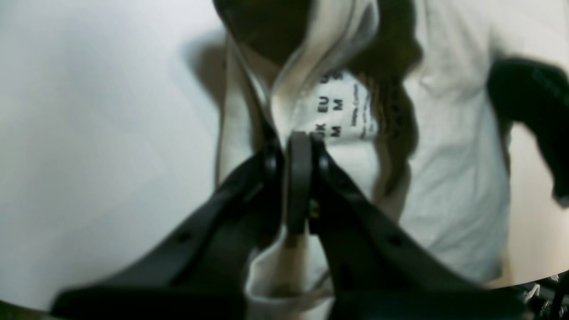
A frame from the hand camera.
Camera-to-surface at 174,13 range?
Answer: 121 mm.
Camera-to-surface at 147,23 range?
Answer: Roughly 117 mm.
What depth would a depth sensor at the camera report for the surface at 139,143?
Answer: Depth: 123 mm.
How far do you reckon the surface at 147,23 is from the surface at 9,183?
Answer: About 94 mm.
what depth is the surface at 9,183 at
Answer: Roughly 102 mm from the viewpoint.
